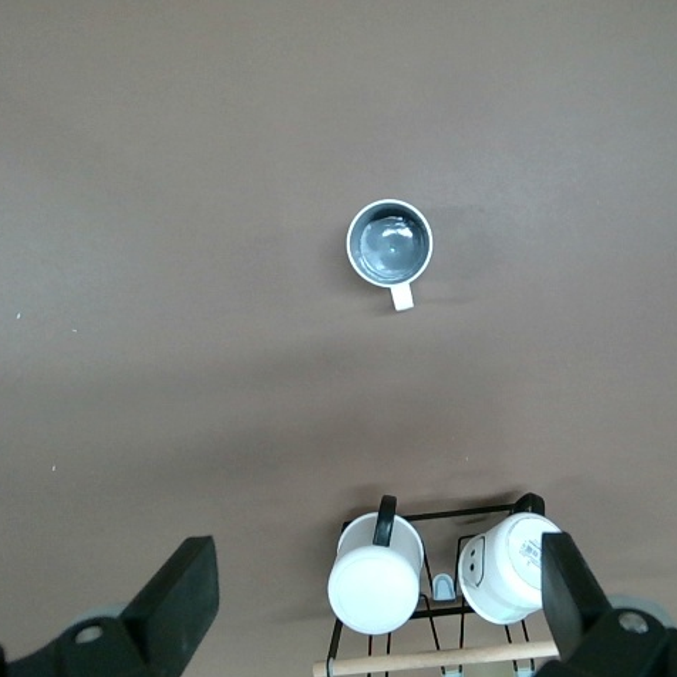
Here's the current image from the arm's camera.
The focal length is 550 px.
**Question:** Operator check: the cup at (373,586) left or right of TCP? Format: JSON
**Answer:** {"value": "left"}

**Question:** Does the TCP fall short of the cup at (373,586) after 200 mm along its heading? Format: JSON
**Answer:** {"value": true}

